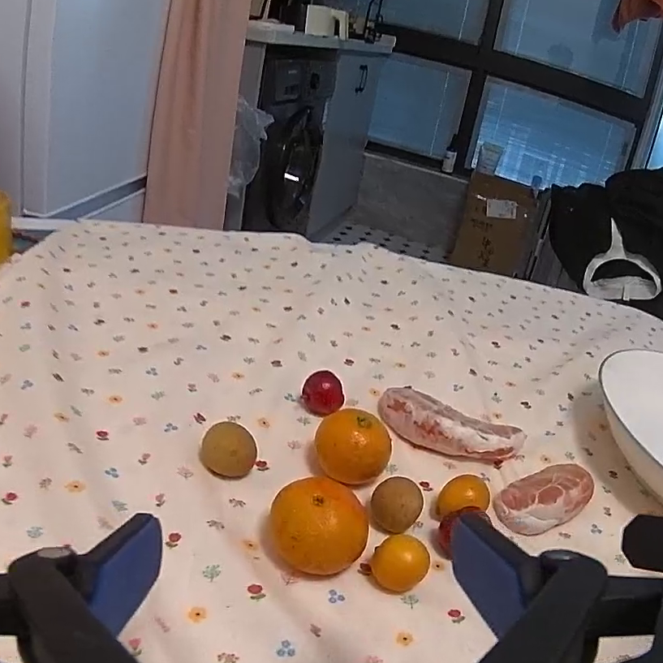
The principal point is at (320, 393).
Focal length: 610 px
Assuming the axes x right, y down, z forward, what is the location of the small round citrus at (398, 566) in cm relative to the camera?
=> (3.8, 7.8, 24.7)
